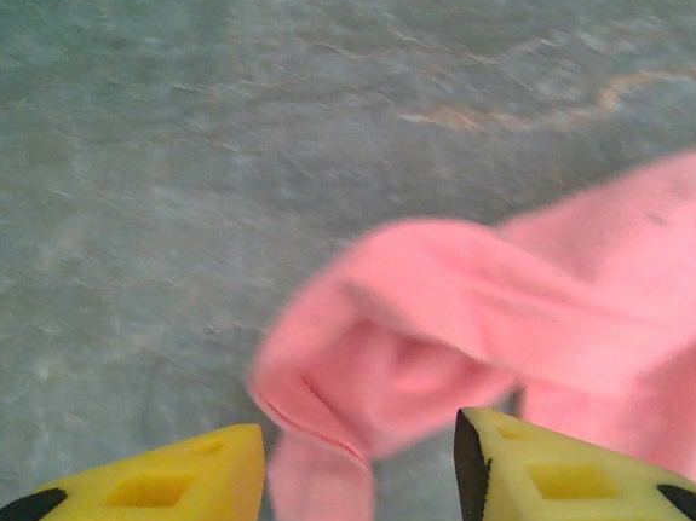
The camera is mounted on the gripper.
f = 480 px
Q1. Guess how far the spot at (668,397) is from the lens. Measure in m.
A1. 0.174 m from the camera.

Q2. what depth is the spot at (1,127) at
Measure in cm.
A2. 18.2 cm or so.

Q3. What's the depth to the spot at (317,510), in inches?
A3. Approximately 6.6 in.

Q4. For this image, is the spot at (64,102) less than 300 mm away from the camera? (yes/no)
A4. yes

